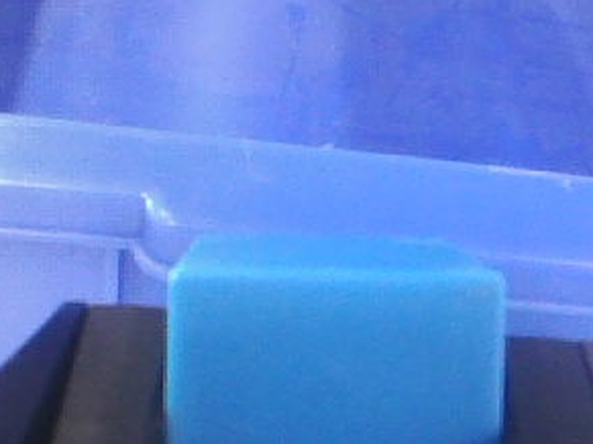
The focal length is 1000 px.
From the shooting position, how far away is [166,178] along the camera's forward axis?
0.595ft

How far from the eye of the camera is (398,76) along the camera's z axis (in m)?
0.46

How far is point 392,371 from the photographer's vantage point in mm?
98

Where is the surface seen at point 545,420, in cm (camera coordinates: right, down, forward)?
(2.4, 1.9, 9.8)

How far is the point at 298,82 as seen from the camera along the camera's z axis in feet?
1.47

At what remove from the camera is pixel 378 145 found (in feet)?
1.42

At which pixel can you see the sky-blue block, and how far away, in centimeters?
(335, 426), 10.0 centimeters

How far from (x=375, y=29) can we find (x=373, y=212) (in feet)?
1.02

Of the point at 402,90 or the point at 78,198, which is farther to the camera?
the point at 402,90

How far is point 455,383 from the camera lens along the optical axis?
3.89 inches

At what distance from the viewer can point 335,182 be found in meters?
0.19

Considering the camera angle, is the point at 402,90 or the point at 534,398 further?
the point at 402,90

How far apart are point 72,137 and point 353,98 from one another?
0.906ft

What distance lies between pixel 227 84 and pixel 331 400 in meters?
0.35

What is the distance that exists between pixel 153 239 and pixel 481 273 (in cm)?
9.4

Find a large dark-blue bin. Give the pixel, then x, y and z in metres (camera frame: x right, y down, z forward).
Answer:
[294,1], at (-0.001, -0.107, 0.483)

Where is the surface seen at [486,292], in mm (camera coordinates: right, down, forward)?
(18, 7, 97)

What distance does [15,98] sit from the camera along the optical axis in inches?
16.19

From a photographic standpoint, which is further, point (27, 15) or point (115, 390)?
point (27, 15)
